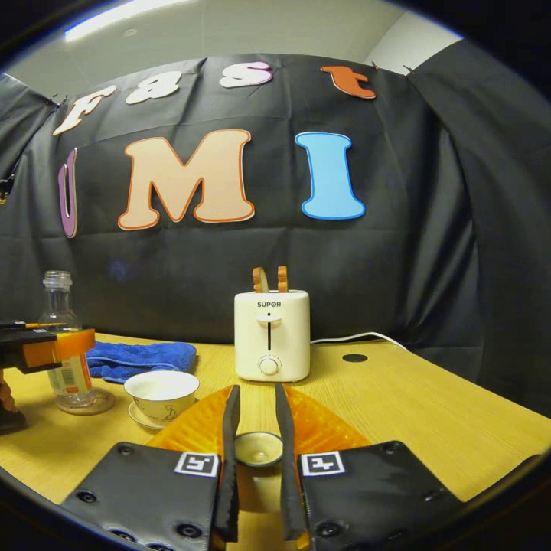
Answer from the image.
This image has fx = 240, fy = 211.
1. If you stretched a string from the white toaster located at x=272, y=314 straight to the teacup located at x=159, y=391, how long would it be? Reply in plain English.
I get 0.214 m.
2. Can the hand, opened 0.1 m, get around the white toaster located at x=272, y=314?
nope
3. Tell me which of the teacup located at x=159, y=391 and the white toaster located at x=272, y=314 is more distant from the lens. Reply in plain English.
The white toaster is the farther one.
